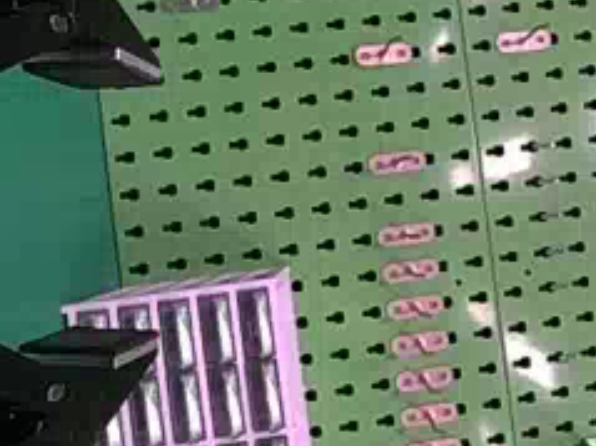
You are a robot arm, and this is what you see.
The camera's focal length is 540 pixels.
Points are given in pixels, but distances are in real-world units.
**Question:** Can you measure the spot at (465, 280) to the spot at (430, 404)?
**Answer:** Around 0.178 m.

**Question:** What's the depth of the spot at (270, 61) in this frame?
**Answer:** I'd say 0.738 m.

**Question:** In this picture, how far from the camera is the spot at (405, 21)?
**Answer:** It's 0.744 m away.

